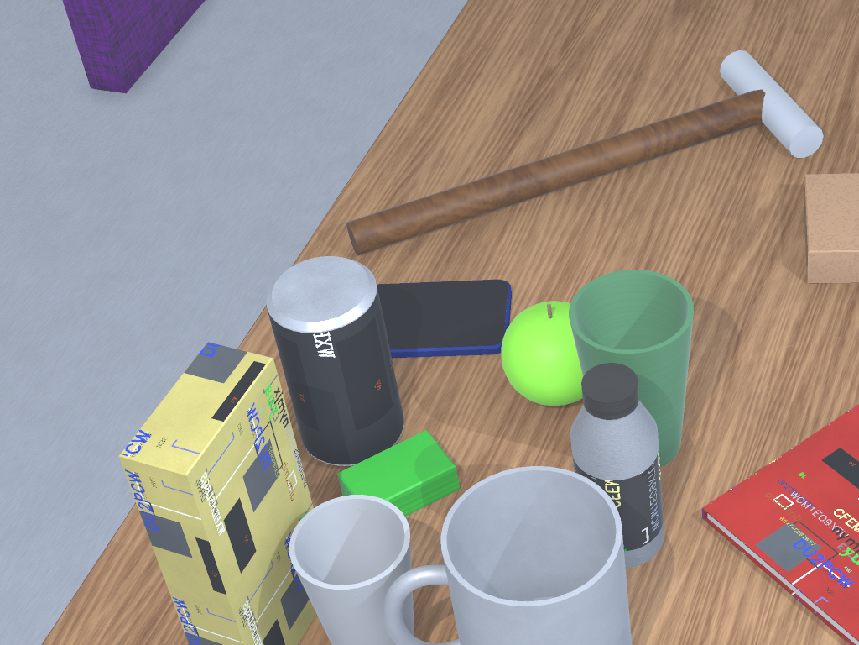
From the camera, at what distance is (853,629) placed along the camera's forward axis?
90.7cm

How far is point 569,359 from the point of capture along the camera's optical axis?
103.1 centimetres

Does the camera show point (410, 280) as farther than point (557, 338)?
Yes

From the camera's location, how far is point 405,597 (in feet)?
2.86

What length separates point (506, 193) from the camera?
1.21m

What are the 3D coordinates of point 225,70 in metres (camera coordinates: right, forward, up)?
(-0.325, 2.704, 0.401)

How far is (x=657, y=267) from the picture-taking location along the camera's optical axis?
115.6 centimetres

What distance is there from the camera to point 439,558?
0.99m

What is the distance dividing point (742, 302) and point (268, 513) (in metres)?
0.39

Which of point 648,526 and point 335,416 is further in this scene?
point 335,416

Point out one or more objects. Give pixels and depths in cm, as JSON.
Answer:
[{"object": "can", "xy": [336, 359], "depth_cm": 99.1}, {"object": "cup", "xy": [639, 324], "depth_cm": 101.3}]

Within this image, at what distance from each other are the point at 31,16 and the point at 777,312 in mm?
2081

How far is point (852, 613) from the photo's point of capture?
914mm

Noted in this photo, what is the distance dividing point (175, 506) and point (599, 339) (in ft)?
0.98

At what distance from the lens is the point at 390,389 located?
1037 millimetres

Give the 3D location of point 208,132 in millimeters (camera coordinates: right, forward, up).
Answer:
(-336, 2583, 289)

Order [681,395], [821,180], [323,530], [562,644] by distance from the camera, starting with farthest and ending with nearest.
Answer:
[821,180], [681,395], [323,530], [562,644]

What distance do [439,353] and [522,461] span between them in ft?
0.36
